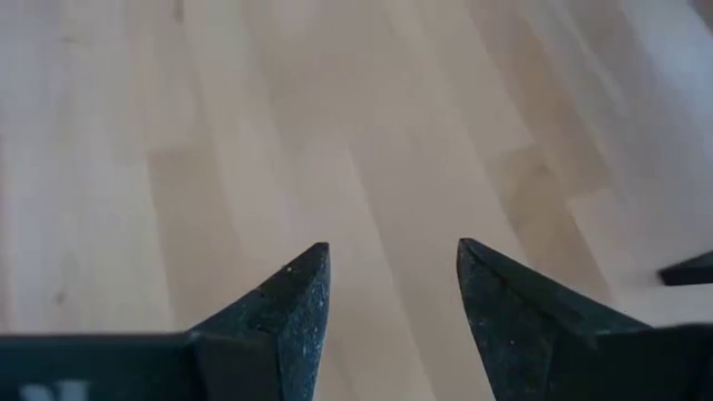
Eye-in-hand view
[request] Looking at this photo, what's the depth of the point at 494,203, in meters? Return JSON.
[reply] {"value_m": 0.265}
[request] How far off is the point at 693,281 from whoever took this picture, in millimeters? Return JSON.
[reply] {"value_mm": 251}
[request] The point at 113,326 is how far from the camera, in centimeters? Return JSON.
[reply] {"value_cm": 22.3}
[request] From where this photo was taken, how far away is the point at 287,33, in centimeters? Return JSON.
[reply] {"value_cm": 29.9}
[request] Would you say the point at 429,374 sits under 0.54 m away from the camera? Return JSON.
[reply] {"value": true}
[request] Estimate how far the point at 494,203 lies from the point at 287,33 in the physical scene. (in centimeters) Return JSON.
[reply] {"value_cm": 21.4}
